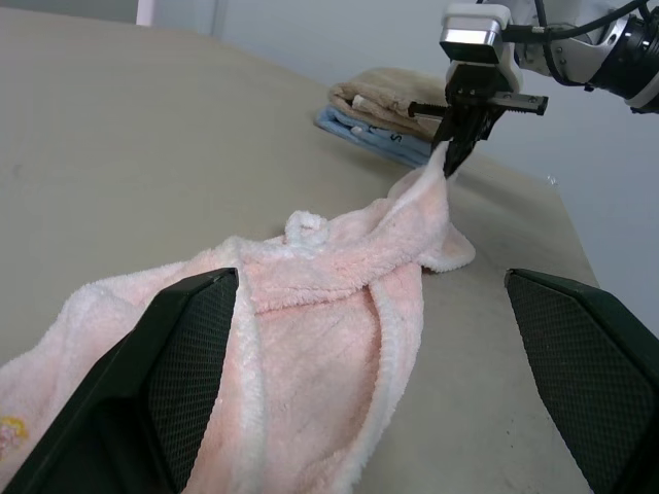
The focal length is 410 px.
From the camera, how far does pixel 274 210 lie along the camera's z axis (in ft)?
0.92

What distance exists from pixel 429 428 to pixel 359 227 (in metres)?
0.14

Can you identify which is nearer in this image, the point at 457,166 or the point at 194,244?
the point at 194,244

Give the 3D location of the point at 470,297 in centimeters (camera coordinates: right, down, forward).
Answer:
(9.1, 3.2, 26.2)

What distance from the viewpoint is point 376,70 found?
506 mm

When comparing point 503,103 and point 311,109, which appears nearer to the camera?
point 503,103

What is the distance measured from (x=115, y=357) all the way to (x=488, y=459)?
0.16m

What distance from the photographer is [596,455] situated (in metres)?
0.07

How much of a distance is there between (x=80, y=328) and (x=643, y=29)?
413mm

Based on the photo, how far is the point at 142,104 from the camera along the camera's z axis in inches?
14.52

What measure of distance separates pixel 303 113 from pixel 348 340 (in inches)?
15.75

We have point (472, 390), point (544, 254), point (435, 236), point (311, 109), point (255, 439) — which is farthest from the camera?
point (311, 109)

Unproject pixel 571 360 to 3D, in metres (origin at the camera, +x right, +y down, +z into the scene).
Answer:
(0.046, 0.021, 0.076)

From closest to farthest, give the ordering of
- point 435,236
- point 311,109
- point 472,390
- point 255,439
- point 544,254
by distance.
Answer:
point 255,439, point 472,390, point 435,236, point 544,254, point 311,109

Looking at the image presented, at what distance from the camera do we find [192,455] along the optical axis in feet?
0.24

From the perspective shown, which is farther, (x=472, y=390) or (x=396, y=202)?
(x=396, y=202)

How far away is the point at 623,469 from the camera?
6.3cm

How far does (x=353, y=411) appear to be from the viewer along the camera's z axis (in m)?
0.16

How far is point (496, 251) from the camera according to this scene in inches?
13.68

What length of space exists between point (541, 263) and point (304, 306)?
255 millimetres

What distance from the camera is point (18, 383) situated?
0.421ft

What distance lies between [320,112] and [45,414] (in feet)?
1.47

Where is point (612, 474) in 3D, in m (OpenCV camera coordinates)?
(0.046, 0.036, 0.065)
